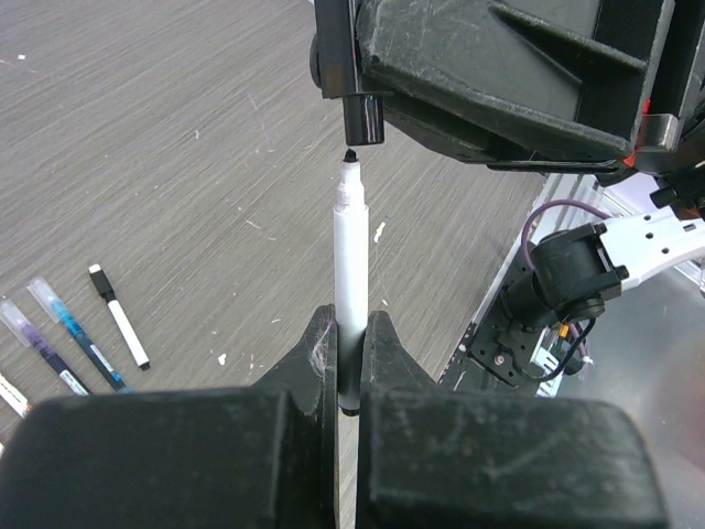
[request] Let me know the depth of the point at (294, 234).
(A) 1941mm (B) 492mm (C) 977mm
[reply] B
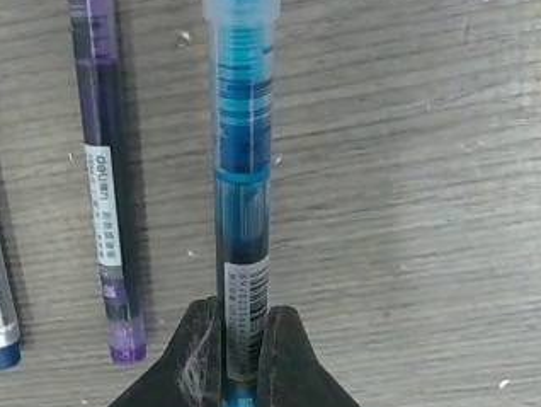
[request] Let me know the depth of the point at (223, 203).
(A) 189mm (B) 116mm (C) 71mm
[reply] B
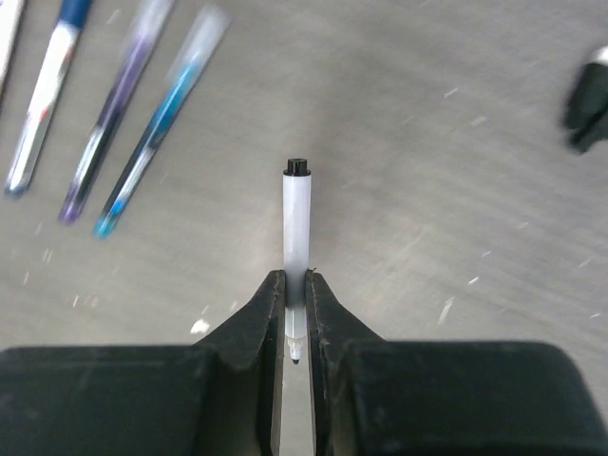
[request] Let me know the depth of the point at (39, 256).
(A) 412mm (B) 234mm
[reply] B
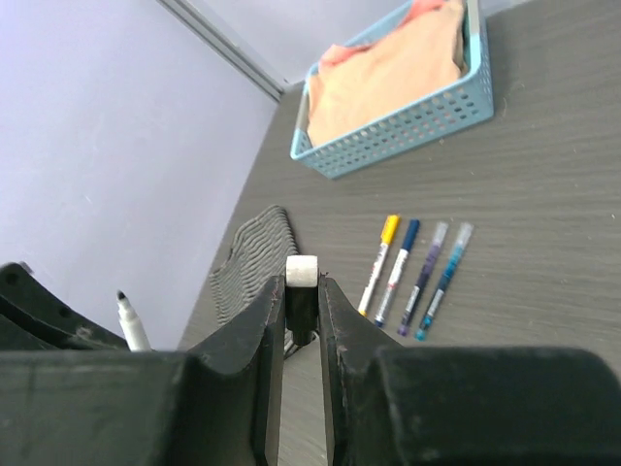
[request] Let me know the depth of the point at (349, 152).
(A) 126mm (B) 341mm (C) 561mm (D) 208mm
[reply] C
